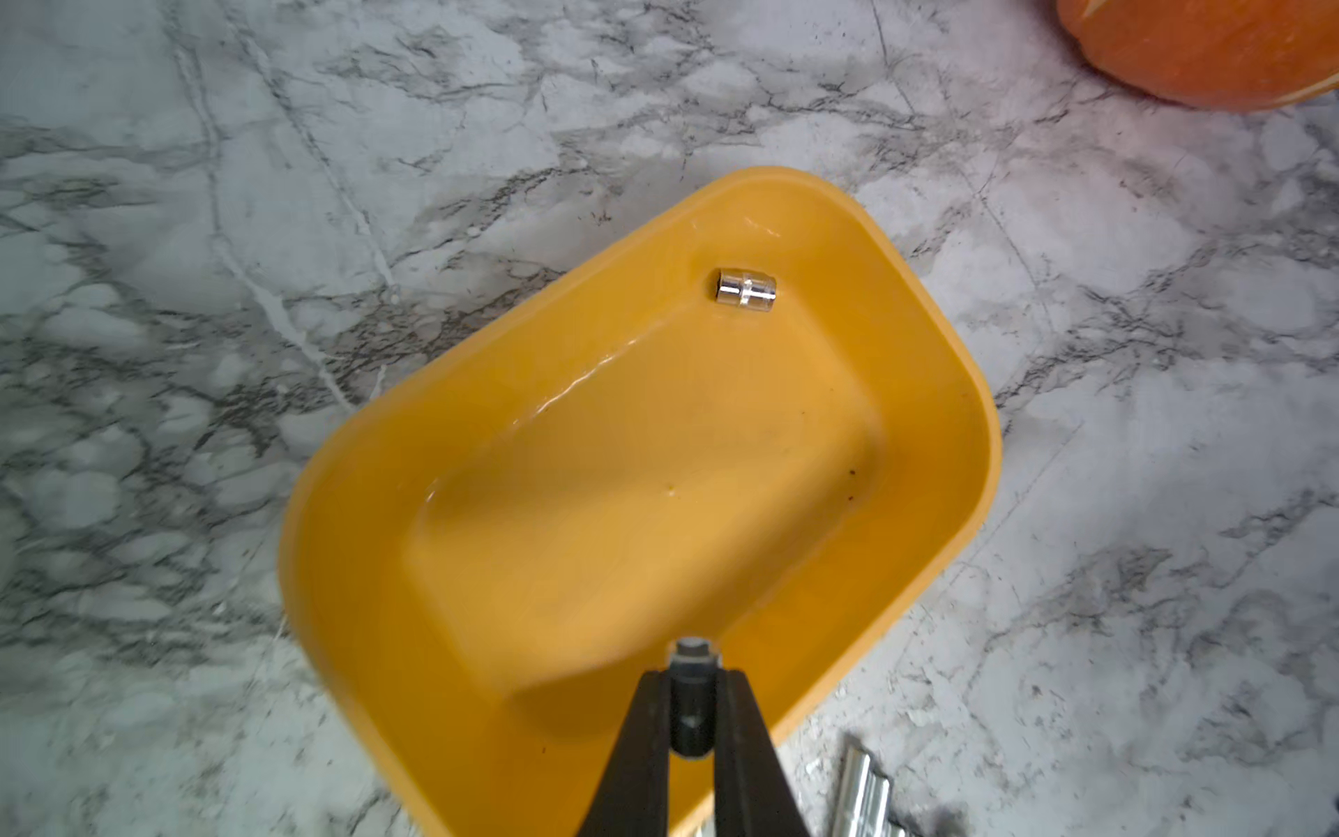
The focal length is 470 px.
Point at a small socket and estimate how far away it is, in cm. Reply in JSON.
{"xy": [746, 289], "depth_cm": 22.6}
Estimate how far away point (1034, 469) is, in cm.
25.7
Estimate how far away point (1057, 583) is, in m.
0.25
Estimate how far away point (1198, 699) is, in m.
0.25
